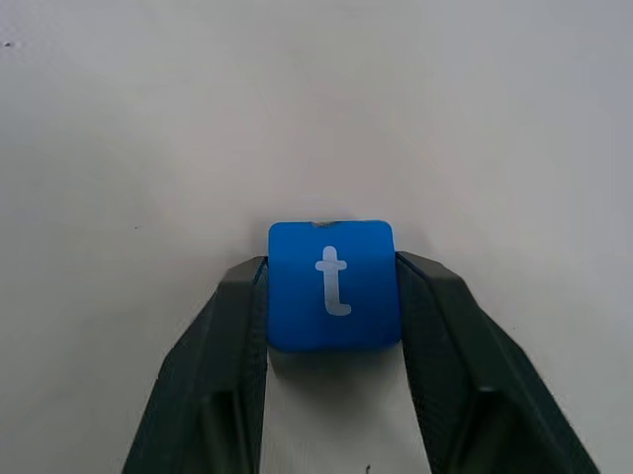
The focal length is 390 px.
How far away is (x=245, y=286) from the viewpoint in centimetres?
7.4

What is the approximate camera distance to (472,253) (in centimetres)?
11.3

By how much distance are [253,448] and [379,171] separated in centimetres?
8.5

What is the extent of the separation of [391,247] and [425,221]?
0.080 ft

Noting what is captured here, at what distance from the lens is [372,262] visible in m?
0.096

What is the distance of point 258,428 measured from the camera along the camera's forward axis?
0.240 feet

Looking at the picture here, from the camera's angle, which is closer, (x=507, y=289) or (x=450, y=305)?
(x=450, y=305)

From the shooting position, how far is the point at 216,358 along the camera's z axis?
0.062 m

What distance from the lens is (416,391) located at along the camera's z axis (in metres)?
0.078

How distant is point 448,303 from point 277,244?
0.044m

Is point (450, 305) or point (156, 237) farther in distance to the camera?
point (156, 237)

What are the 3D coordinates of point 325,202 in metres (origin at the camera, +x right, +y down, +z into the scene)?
(0.005, -0.010, 0.118)

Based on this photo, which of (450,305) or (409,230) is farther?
(409,230)

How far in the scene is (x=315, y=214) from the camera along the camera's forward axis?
0.116 meters

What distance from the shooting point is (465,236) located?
0.114 m

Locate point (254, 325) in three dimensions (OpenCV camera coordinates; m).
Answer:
(-0.010, 0.016, 0.071)

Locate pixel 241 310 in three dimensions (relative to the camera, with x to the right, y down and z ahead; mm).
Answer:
(-12, 13, 70)

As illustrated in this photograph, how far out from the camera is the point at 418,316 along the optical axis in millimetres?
78

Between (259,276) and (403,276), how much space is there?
0.033 metres

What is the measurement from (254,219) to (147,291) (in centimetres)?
3.5
